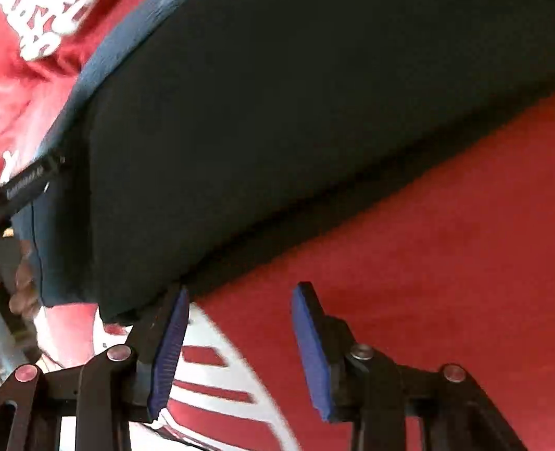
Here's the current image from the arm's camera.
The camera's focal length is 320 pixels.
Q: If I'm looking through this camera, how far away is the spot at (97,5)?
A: ~217 millimeters
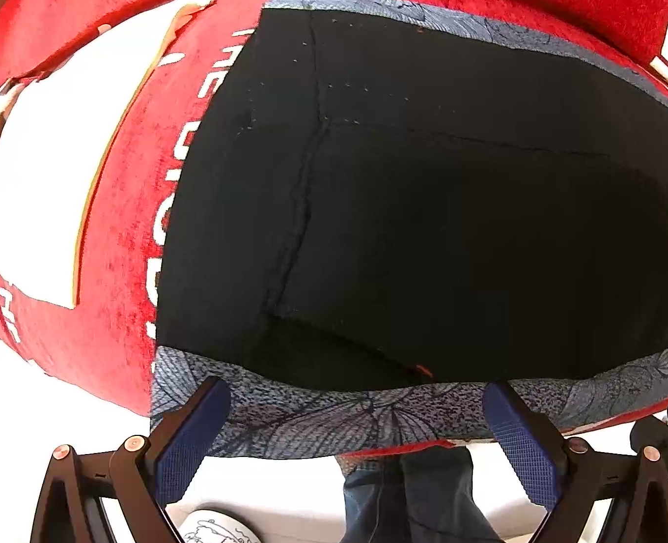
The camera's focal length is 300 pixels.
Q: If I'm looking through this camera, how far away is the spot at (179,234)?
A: ~147 millimeters
